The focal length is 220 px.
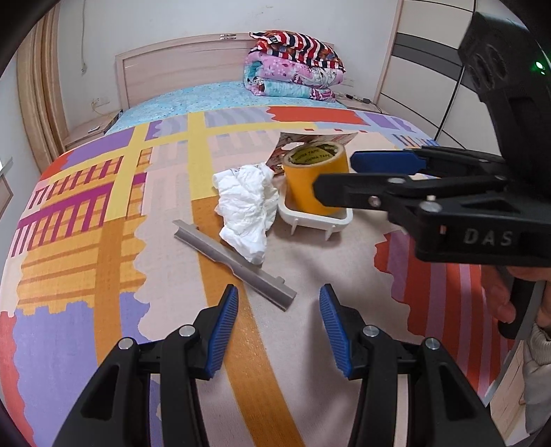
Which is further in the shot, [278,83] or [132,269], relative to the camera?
[278,83]

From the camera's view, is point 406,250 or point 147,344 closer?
point 147,344

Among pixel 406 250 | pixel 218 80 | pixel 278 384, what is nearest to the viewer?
pixel 278 384

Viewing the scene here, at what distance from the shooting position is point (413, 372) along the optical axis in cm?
5.6

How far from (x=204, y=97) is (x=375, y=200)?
58.75 inches

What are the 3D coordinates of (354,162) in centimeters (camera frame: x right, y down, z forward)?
(6.1, -4.8, 15.6)

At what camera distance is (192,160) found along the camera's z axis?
21.1 centimetres

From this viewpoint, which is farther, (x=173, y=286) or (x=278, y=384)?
(x=173, y=286)

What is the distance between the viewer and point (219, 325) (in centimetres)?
8.3

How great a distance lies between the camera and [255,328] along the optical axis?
11.4 cm

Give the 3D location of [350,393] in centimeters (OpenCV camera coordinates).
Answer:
(4.4, 9.9, 9.0)

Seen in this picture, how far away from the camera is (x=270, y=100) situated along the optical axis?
3.870 ft

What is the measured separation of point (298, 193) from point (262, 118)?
20.4 cm

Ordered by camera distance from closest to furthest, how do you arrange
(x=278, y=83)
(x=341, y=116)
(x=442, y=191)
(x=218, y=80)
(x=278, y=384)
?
(x=442, y=191)
(x=278, y=384)
(x=341, y=116)
(x=278, y=83)
(x=218, y=80)

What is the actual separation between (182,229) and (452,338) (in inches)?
9.15

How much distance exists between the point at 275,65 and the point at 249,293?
1430 mm

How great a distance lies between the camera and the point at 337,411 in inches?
3.27

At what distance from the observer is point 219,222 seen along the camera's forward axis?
6.37 inches

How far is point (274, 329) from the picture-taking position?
4.54 inches

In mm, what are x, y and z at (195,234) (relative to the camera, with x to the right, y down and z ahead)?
(-55, 7, 142)

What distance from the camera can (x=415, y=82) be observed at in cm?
134.0

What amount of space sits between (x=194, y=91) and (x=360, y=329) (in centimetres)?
176.2

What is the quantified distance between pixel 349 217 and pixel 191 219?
0.393 ft
